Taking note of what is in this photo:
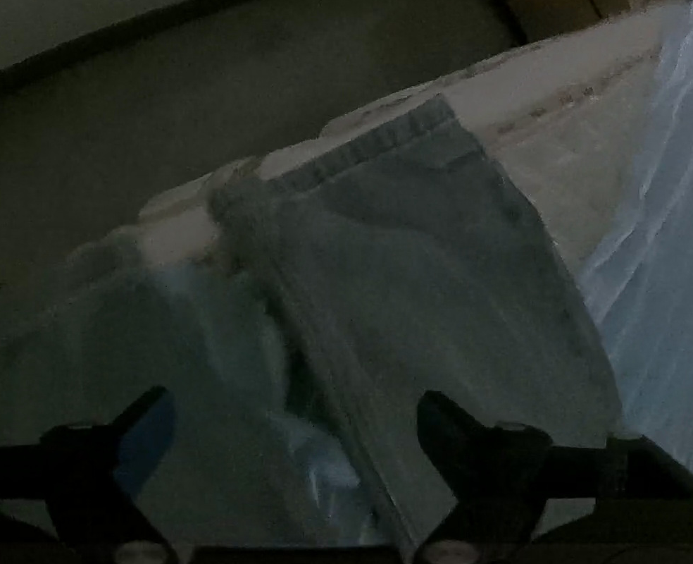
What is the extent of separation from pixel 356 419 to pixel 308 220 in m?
0.099

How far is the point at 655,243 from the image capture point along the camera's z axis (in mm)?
496

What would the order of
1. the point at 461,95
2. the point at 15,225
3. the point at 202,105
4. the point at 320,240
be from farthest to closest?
1. the point at 202,105
2. the point at 15,225
3. the point at 461,95
4. the point at 320,240

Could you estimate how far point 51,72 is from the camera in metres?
0.725

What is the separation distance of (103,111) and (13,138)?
15.5 cm

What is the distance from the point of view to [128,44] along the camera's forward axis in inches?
31.44

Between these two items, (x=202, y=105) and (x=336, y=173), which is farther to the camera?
(x=202, y=105)

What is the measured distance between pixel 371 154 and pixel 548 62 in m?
0.307

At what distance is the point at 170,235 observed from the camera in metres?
0.256

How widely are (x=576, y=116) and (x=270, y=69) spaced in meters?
0.645

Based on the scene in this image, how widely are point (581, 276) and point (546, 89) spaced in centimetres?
17.4

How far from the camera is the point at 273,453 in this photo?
0.783 ft

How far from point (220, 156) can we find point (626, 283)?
66.3 cm

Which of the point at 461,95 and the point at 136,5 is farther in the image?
the point at 136,5

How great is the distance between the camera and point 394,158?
0.291 m

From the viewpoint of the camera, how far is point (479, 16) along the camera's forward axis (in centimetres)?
126.1

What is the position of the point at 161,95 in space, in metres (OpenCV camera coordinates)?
(-0.307, -0.317, 0.821)

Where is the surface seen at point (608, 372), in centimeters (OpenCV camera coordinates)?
(20.0, 6.7, 36.5)

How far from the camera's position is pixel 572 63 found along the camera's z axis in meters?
0.489

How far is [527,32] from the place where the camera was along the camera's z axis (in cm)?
126.5

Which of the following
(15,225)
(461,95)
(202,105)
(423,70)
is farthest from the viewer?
(423,70)

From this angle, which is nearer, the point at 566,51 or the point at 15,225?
the point at 566,51

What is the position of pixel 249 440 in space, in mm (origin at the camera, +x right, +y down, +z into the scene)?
(-44, 73, 235)
